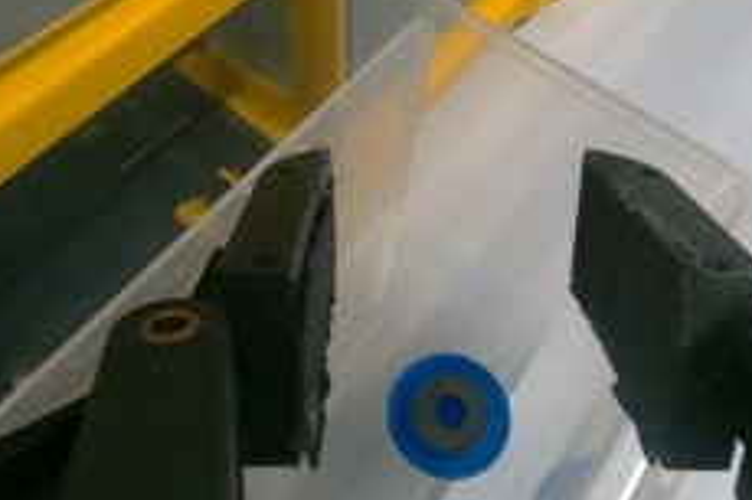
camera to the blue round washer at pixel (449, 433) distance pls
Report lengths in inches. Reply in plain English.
Estimated at 6.5 inches.
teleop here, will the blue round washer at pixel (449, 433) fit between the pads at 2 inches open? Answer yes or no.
yes
